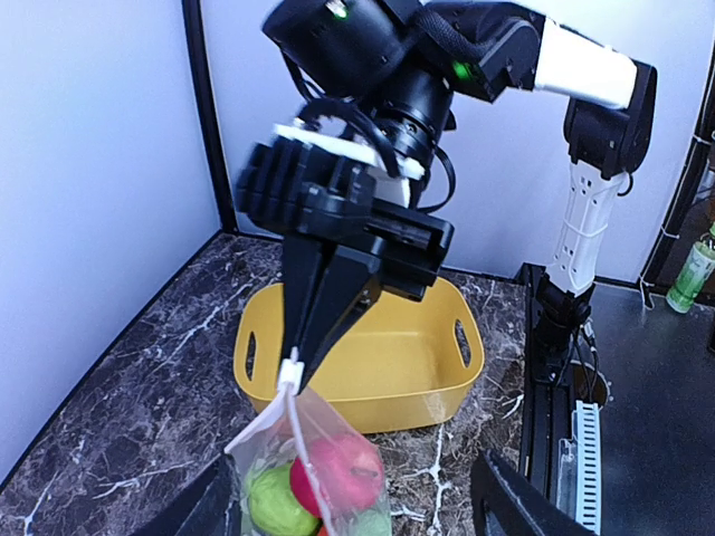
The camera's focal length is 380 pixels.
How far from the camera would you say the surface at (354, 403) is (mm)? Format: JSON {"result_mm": 410}
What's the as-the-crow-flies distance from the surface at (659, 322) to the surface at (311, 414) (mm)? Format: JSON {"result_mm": 760}
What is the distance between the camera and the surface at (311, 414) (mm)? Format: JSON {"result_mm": 213}
